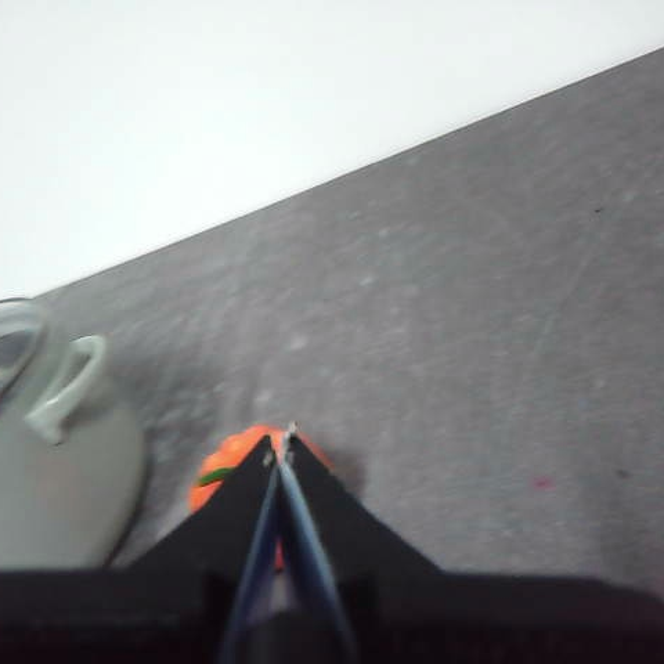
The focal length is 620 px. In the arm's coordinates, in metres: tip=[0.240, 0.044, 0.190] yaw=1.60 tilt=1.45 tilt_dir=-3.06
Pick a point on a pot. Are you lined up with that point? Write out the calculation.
Pot: pixel (4, 484)
Going straight down, the gripper lands: below the picture
Gap right in the picture ≈ -0.193 m
Gap up in the picture ≈ 0.149 m
Picture right, in the arm's axes = (cos(yaw), sin(yaw)) = (cos(1.60), sin(1.60)) = (-0.029, 1.000)
Picture up, in the arm's axes = (-sin(yaw), cos(yaw)) = (-1.000, -0.029)
Move = gap right · picture right + gap up · picture up = -0.193 · (-0.029, 1.000) + 0.149 · (-1.000, -0.029) = (-0.143, -0.197) m
New position = tip + move = (0.240, 0.044) + (-0.143, -0.197) = (0.097, -0.153) m
Distance to move = √((-0.143)² + (-0.197)²) = 0.243 m
Lined up (within 0.02 m)? 0.243 ≥ 0.02, so no
